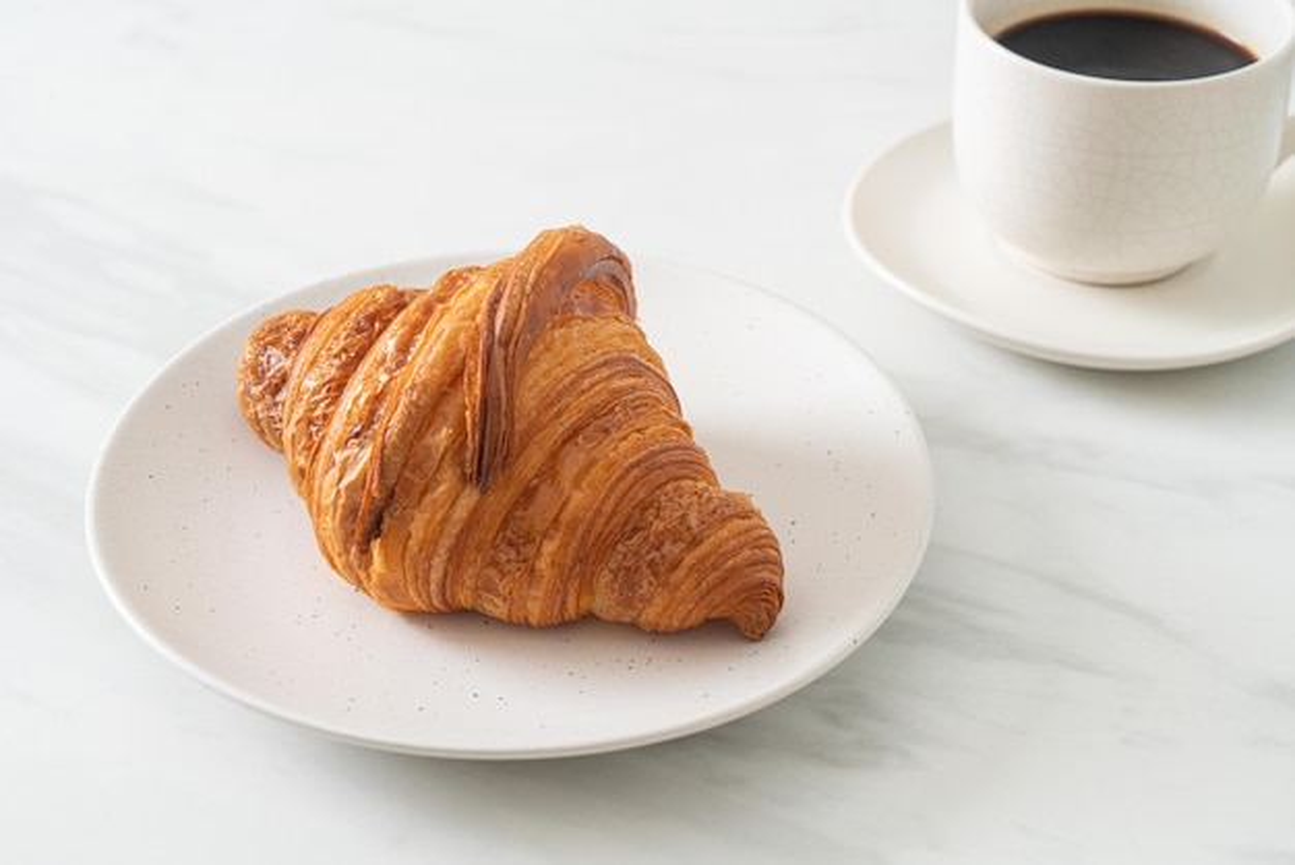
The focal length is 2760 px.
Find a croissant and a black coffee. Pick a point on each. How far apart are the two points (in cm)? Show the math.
Croissant: pixel (509, 452), depth ≈ 65.5 cm
Black coffee: pixel (1126, 46), depth ≈ 79.8 cm
Difference in the image plane ≈ 20.7 cm
Depth difference = 79.8 - 65.5 = 14.3 cm
Straight-line distance = sqrt(difference in the image plane^2 + depth difference^2) = sqrt(20.7^2 + 14.3^2) = 25.2 cm
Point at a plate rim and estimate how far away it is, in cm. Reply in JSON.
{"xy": [493, 754], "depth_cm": 62.2}
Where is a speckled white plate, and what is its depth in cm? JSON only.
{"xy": [478, 673], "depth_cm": 65.6}
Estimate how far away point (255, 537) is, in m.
0.703
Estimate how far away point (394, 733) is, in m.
0.625
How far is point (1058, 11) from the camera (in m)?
0.806
